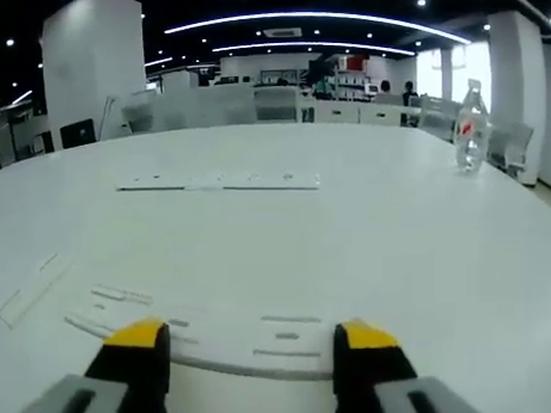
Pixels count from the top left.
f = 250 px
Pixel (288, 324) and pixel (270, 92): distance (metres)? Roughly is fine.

approx 1.91 m

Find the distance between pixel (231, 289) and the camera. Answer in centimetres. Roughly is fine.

Approximately 16 cm.

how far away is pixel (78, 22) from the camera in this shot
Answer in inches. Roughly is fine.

60 in from the camera.

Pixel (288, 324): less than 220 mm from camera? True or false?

True

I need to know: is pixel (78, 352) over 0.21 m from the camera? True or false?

False

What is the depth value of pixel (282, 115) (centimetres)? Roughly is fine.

It's roughly 188 cm from the lens.

